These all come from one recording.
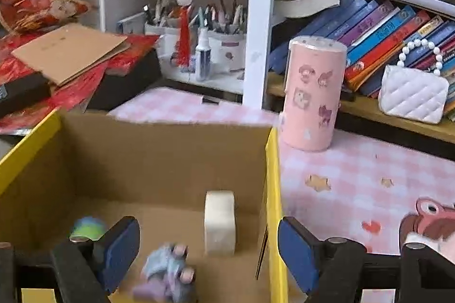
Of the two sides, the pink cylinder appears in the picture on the right.
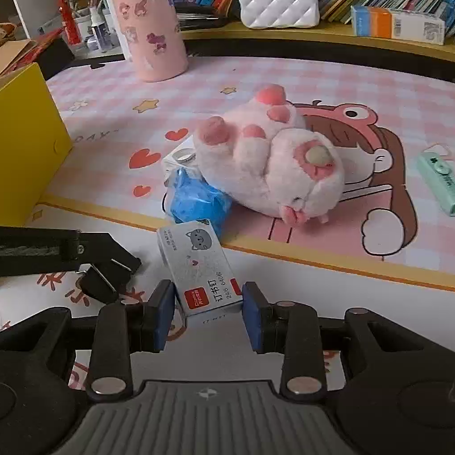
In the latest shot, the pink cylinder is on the left.
